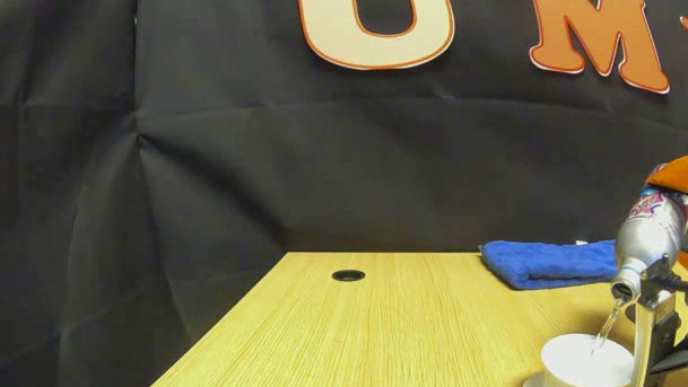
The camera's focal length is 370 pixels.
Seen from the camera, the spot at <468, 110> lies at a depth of 62.9 centimetres.
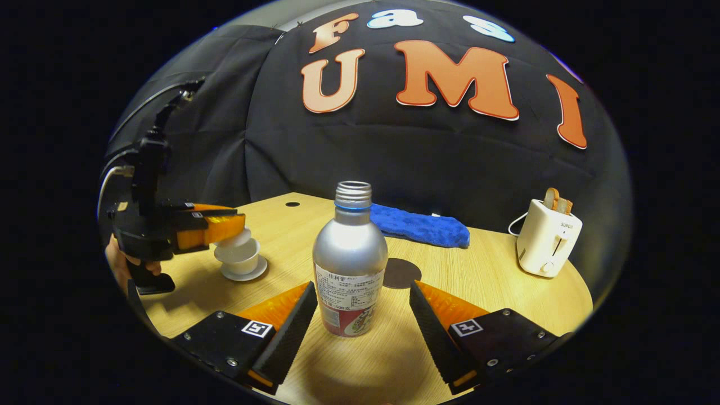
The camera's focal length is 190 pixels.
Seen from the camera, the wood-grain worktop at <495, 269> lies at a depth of 29.2 centimetres.
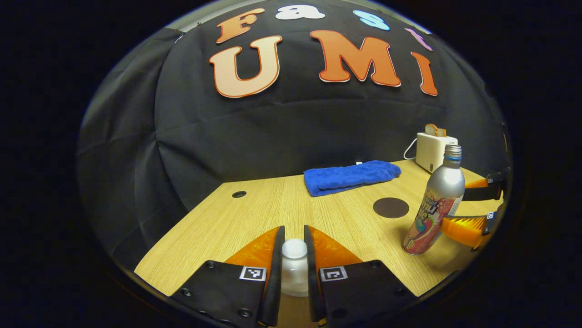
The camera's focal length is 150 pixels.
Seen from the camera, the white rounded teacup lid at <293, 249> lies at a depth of 10.0 centimetres.
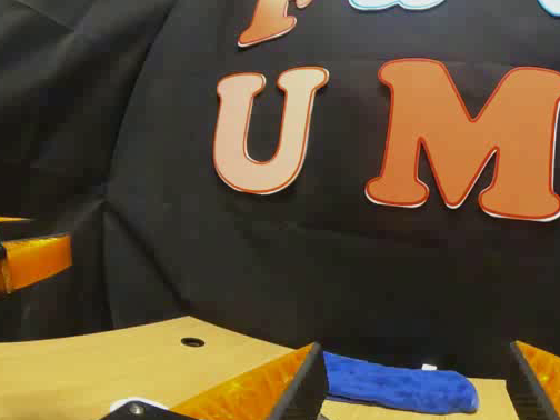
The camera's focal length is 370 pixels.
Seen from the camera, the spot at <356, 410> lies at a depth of 49.9 centimetres.
